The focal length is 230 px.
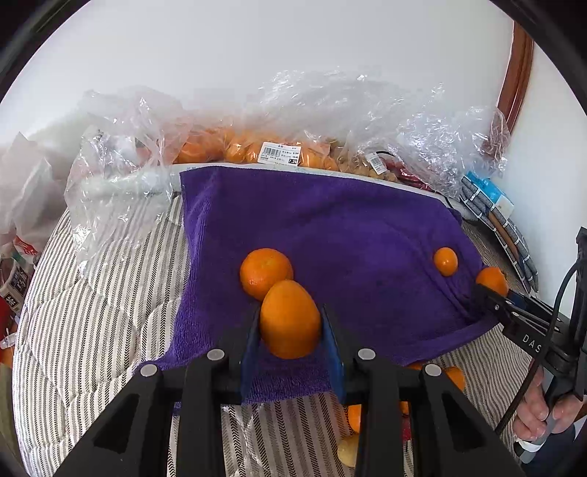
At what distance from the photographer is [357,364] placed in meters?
0.072

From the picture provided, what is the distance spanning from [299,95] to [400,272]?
0.300m

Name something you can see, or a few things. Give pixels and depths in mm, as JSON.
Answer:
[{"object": "round orange", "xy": [266, 272], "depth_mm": 156}, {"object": "purple towel", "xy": [330, 220], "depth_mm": 248}]

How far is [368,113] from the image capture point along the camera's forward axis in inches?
12.46

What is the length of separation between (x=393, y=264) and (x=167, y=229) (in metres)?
0.239

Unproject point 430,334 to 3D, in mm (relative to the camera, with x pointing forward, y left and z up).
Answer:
(174, -133, -76)

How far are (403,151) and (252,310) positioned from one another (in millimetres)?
346

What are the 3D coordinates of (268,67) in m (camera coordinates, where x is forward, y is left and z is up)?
(0.262, 0.034, 0.293)

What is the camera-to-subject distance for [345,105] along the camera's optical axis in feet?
1.027

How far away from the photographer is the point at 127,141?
0.593ft

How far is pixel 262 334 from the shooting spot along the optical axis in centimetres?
10.7

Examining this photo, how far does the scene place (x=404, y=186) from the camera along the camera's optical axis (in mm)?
305

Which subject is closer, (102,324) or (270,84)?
(102,324)

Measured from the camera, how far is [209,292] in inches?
5.45

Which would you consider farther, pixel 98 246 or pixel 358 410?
pixel 98 246

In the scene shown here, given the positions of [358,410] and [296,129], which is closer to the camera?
[358,410]

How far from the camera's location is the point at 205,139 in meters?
0.290

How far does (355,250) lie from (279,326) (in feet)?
0.486
